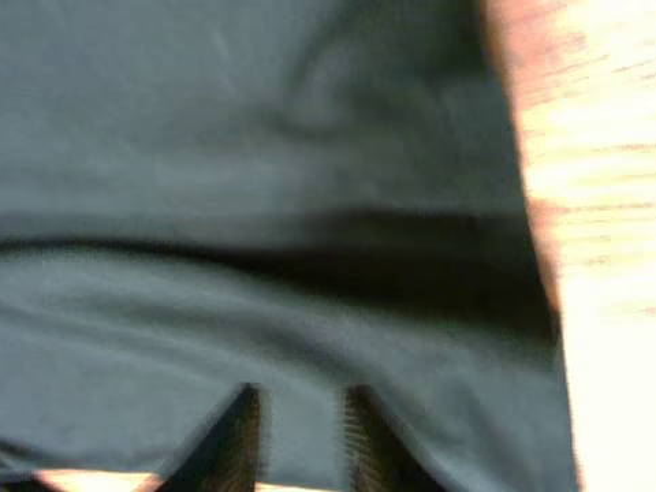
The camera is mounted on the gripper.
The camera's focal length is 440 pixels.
- camera depth of the surface at (129,310): 204 mm
- range to the surface at (134,66): 146 mm
- camera-nearest of the surface at (305,183) and the surface at (623,84): The surface at (623,84)
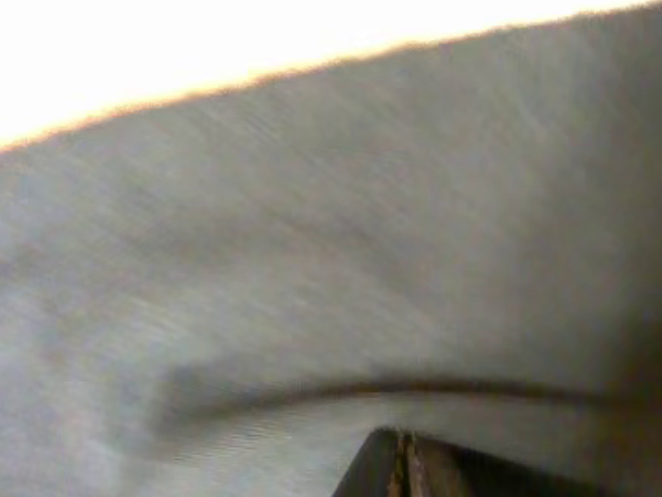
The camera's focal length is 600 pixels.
- camera depth of the surface at (230,492): 138 mm
- range to the surface at (43,242): 162 mm
- camera-nearest of the surface at (11,134) and the surface at (303,241): The surface at (303,241)
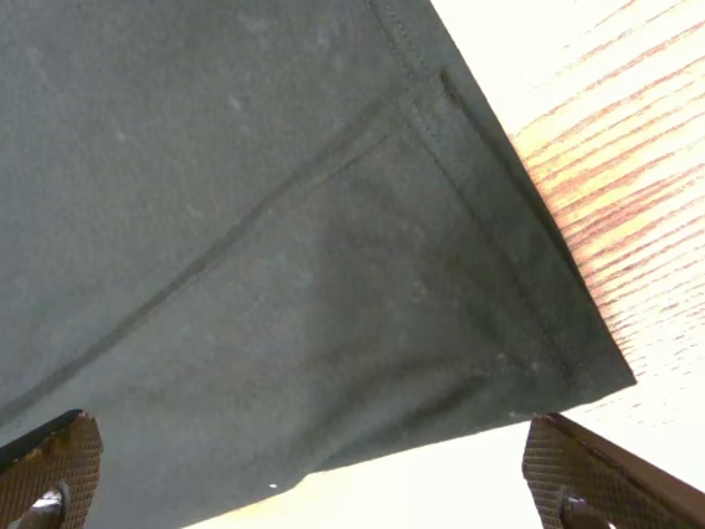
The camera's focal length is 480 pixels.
- camera depth of the surface at (563,491): 86 mm
- range to the surface at (341,469): 229 mm
- camera-nearest of the surface at (460,303) and the surface at (18,254): The surface at (460,303)
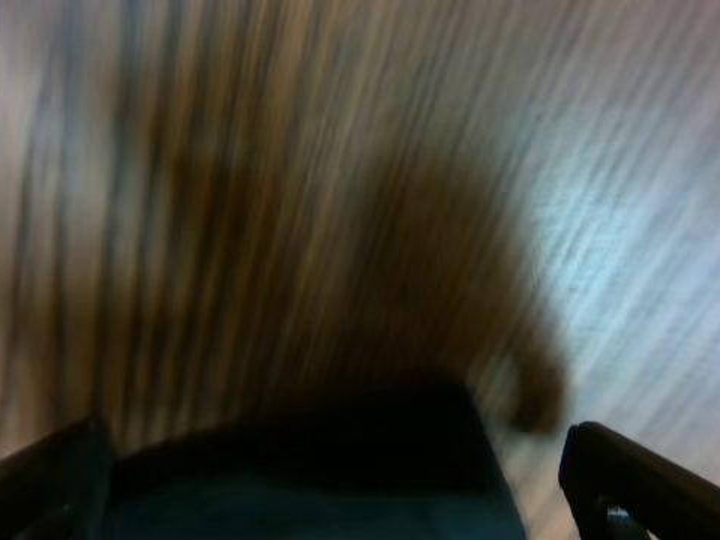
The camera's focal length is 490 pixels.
- camera depth of the surface at (363,194): 80 mm
- range to the surface at (551,398): 101 mm
- camera-nearest of the surface at (527,506) and the surface at (606,288): The surface at (606,288)
